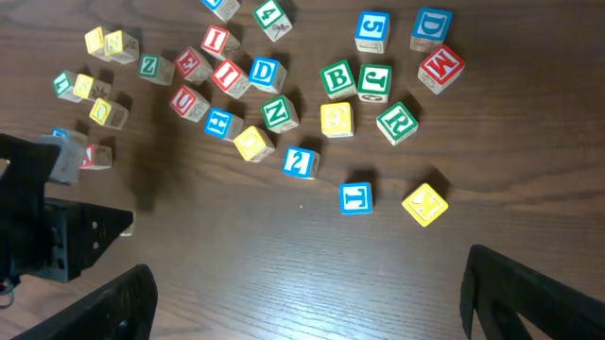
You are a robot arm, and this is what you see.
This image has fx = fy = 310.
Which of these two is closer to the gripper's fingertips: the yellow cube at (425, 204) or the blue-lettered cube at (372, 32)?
yellow cube
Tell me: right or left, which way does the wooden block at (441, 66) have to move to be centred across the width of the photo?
left
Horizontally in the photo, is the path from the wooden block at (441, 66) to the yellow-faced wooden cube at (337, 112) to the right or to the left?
left
